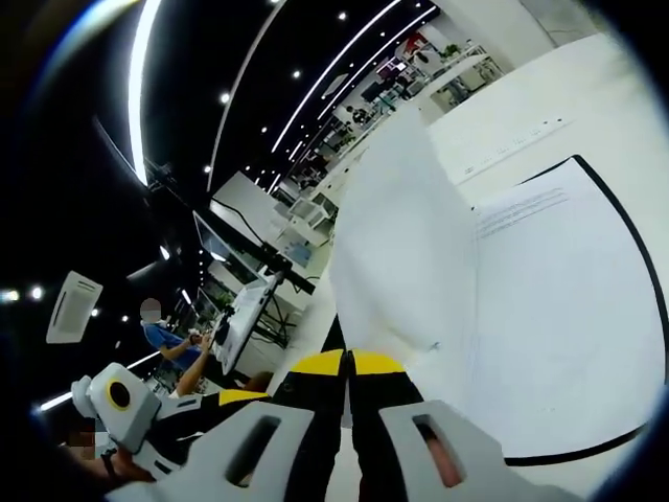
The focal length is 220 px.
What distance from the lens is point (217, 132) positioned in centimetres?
266.1

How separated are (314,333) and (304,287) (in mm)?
251

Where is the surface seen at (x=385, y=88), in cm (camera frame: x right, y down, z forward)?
(105.1, -416.0, 425.6)

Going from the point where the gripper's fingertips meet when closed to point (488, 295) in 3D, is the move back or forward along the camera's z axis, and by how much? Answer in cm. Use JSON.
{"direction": "forward", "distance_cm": 5.7}

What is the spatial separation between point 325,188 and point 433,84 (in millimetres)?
2001

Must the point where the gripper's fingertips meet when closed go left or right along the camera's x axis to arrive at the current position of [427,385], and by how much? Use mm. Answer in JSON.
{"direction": "right", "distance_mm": 77}

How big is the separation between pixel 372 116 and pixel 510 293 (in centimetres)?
581.8

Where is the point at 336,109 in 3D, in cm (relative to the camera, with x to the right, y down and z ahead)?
(-18.1, -393.8, 499.4)

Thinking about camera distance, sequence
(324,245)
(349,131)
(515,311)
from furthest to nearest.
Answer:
(349,131)
(324,245)
(515,311)

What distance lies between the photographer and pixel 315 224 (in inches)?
132.15

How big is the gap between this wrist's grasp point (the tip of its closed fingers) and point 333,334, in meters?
0.28

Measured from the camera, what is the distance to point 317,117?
504.7 cm

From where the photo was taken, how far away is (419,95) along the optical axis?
1.96 metres

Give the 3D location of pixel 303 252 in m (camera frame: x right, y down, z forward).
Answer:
(-0.707, -0.064, 3.957)

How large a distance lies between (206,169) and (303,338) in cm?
427.9

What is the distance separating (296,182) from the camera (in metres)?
5.19

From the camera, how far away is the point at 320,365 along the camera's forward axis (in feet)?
0.29

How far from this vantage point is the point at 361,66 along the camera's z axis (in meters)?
4.36

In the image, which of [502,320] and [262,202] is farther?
[262,202]

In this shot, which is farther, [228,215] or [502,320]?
[228,215]

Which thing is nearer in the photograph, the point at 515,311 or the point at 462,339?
the point at 515,311

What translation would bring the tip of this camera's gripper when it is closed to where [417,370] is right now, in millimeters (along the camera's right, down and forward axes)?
(73, 57, 72)

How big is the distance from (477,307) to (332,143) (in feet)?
18.94

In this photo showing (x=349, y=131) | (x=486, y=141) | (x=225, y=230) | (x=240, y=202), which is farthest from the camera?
(x=349, y=131)

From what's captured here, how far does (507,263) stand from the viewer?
181 millimetres

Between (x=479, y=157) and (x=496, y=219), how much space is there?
0.696 ft

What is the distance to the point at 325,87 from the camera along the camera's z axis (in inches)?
181.77
